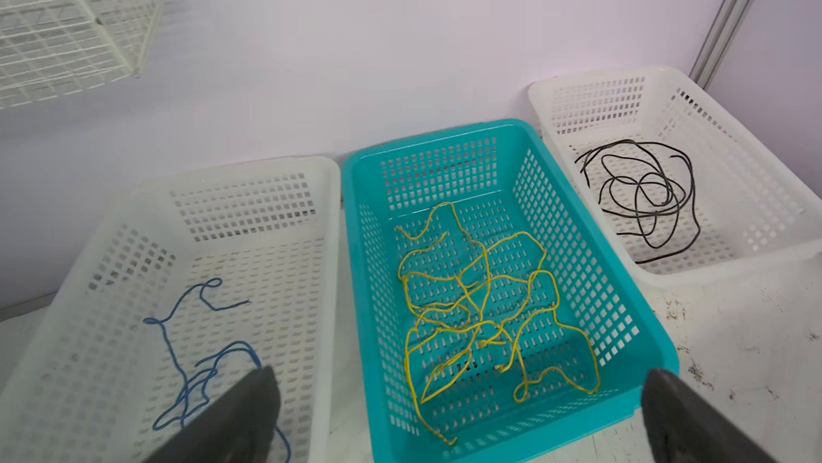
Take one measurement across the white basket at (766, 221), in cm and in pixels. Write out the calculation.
Real size ~ 35.7 cm
Opposite edges: (558, 76), (759, 269)
Size in pixels = sqrt((759 - 558)**2 + (269 - 76)**2) = 279 px
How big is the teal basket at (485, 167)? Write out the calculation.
Real size ~ 35.0 cm
Opposite edges: (451, 129), (538, 455)
Size in pixels = sqrt((538 - 451)**2 + (455 - 129)**2) = 337 px
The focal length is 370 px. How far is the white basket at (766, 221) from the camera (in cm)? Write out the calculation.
Distance = focal length * real size / size in pixels = 370 * 35.7 / 279 = 47.3 cm
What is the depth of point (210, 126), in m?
0.441
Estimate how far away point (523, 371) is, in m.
0.406
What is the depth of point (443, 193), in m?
0.545
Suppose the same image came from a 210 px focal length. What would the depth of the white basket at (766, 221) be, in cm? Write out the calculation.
Distance = focal length * real size / size in pixels = 210 * 35.7 / 279 = 26.9 cm
